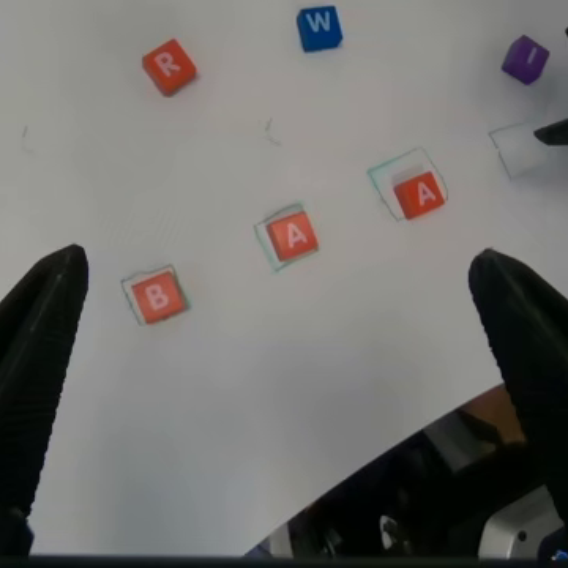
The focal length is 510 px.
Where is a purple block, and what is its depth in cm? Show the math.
Location: (526, 57)
Endpoints: (515, 76), (536, 43)
Size in the image = sqrt((536 - 515)^2 + (76 - 43)^2) = 39 px
Physical size: about 3.2 cm
Distance = focal length * physical size / size in the image = 510 * 3.2 / 39 = 41.8 cm
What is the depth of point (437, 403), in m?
0.41
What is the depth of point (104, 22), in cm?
39.0
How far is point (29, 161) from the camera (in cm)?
37.2
